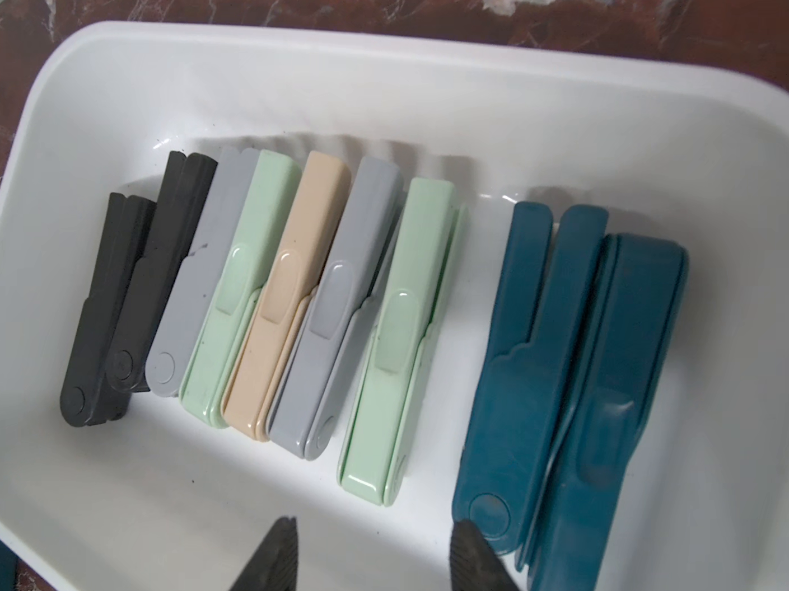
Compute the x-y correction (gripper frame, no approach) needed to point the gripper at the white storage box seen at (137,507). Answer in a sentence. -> Go 0.135 m to the left and 0.101 m down.
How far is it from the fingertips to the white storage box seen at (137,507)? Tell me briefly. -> 0.190 m, roughly.
